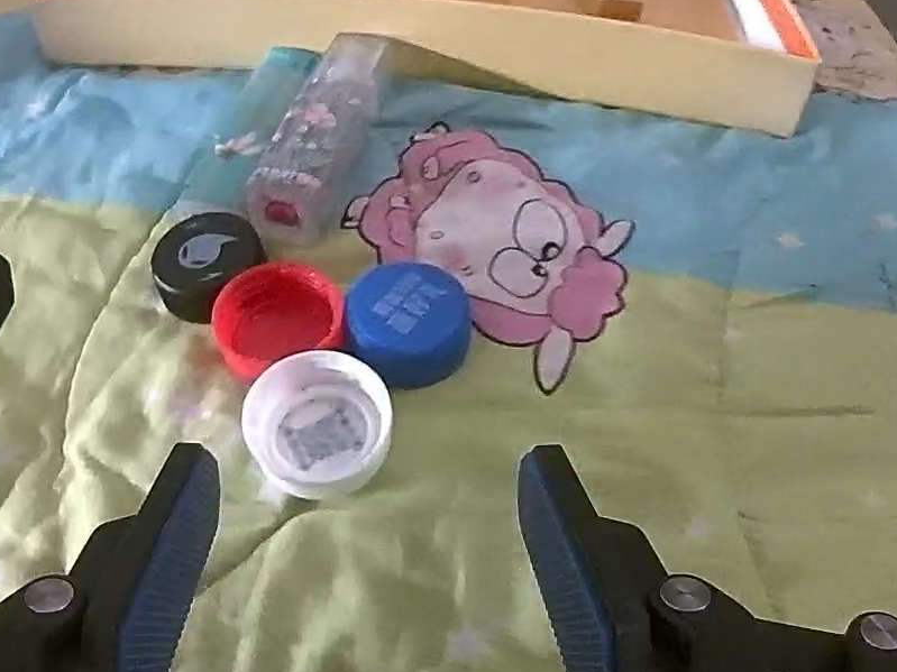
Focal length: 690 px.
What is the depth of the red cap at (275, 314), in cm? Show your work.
Real span ≈ 3.1 cm
Endpoints: (215, 337), (339, 290)
Span in pixels = √((339 − 215)² + (337 − 290)²) = 133 px
Distance from the camera = focal length × real span / span in pixels = 690 × 3.1 / 133 = 16.1 cm
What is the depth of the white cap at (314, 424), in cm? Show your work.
Real span ≈ 3.1 cm
Endpoints: (245, 441), (391, 407)
Span in pixels = √((391 − 245)² + (441 − 407)²) = 150 px
Distance from the camera = focal length × real span / span in pixels = 690 × 3.1 / 150 = 14.3 cm
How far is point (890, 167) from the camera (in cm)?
20.5
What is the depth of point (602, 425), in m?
0.148
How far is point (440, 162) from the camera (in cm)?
20.5
